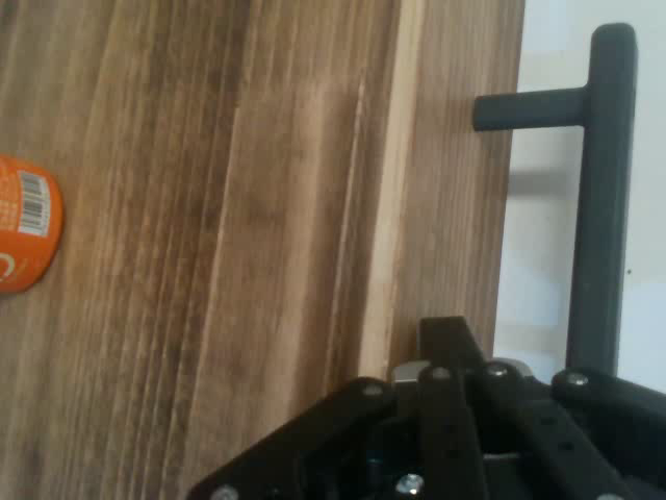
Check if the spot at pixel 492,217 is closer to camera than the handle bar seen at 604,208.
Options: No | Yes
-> No
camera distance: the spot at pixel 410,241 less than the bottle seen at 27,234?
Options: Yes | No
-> Yes
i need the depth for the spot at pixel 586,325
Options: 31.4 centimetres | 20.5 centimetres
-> 20.5 centimetres
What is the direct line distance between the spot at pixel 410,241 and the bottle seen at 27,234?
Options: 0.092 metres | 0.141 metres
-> 0.141 metres
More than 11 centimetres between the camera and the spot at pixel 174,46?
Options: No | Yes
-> Yes
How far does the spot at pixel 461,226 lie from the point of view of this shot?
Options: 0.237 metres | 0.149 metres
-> 0.237 metres
